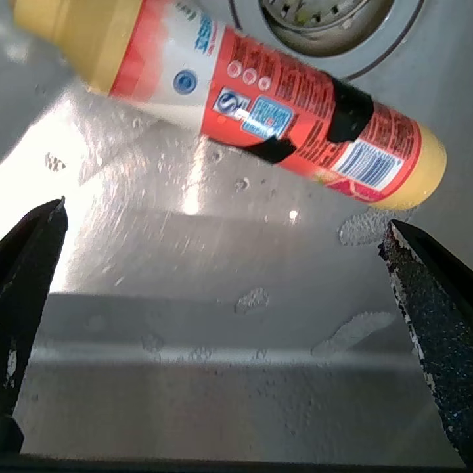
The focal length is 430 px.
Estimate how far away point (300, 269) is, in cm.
32.2
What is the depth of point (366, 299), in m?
0.345
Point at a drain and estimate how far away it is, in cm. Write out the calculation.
Location: (330, 27)
Opposite edges: (269, 28), (377, 28)
Size in the image = 377 - 269 = 108 px
True size: about 6.8 cm
Depth = focal length * true size / size in the image = 430 * 6.8 / 108 = 27.1 cm
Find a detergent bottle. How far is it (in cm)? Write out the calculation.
Location: (264, 112)
Opposite edges: (206, 136), (248, 37)
Size in the image = sqrt((248 - 206)^2 + (136 - 37)^2) = 108 px
True size: about 4.9 cm
Depth = focal length * true size / size in the image = 430 * 4.9 / 108 = 19.5 cm
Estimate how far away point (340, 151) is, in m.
0.220
